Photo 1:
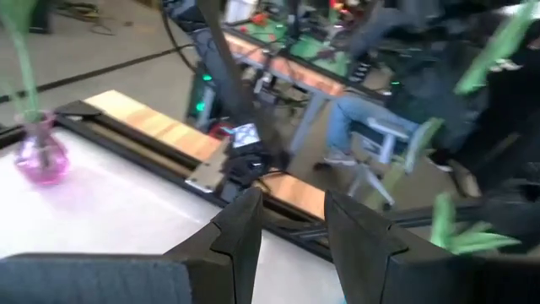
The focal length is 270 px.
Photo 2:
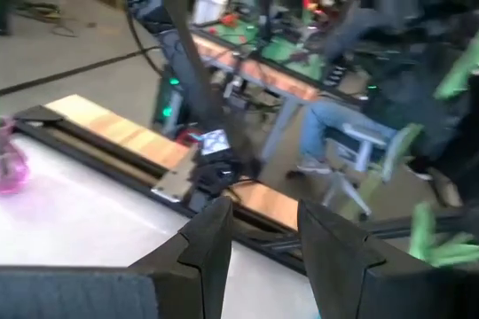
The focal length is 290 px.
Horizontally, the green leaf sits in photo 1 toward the right.
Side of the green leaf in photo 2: right.
